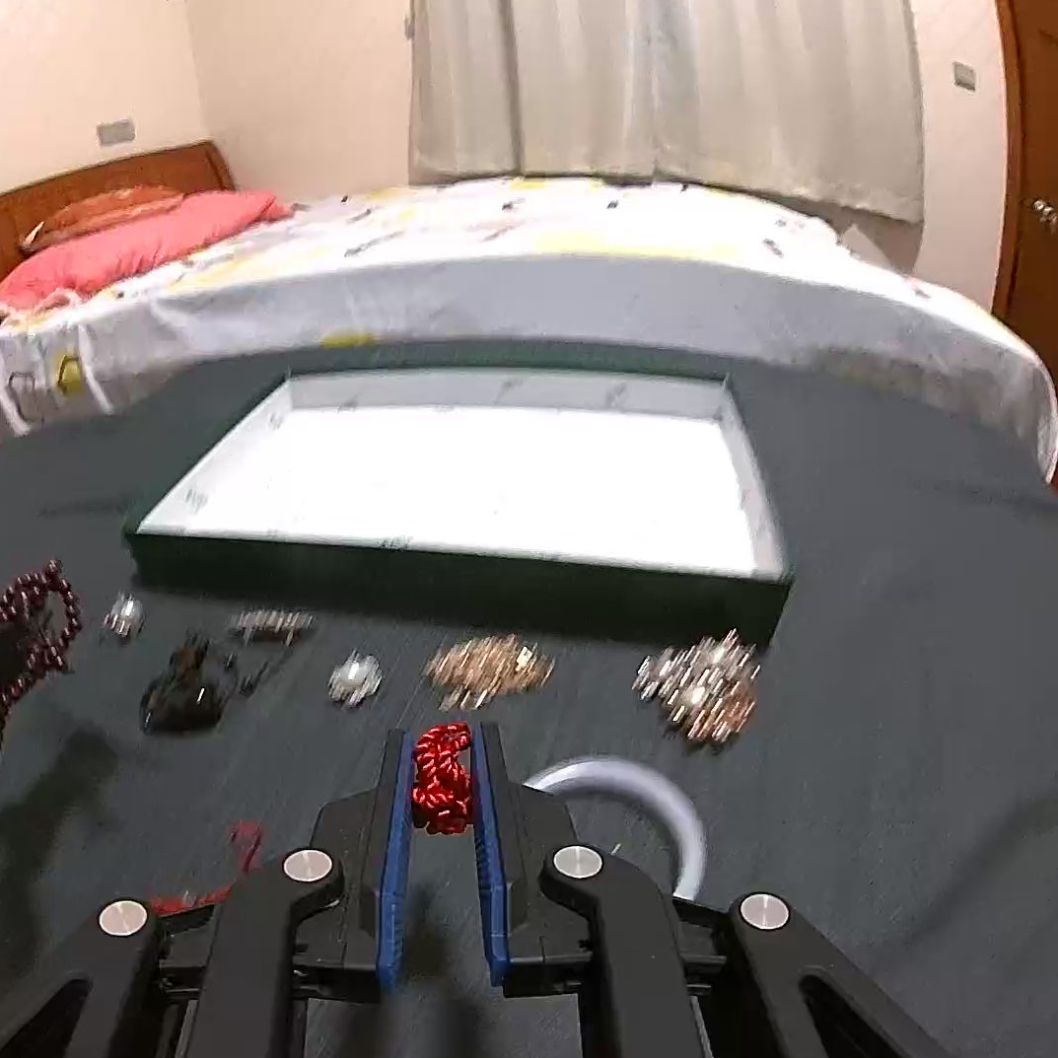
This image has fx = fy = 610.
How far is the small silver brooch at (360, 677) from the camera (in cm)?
24.6
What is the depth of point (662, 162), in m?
1.396
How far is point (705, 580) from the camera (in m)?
0.221
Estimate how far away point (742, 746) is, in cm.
19.7
